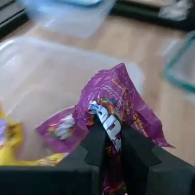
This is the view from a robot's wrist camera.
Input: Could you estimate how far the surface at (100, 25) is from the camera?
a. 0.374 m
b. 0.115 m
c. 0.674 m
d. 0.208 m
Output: a
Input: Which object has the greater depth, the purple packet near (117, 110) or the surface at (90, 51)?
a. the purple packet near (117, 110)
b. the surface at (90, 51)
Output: b
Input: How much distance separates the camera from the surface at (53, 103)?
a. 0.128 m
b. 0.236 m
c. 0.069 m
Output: b
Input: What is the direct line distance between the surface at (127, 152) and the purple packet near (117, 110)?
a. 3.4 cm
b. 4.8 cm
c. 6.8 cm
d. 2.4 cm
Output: d
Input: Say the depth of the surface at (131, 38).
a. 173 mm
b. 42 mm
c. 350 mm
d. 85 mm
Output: c
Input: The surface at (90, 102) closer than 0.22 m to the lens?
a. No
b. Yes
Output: b
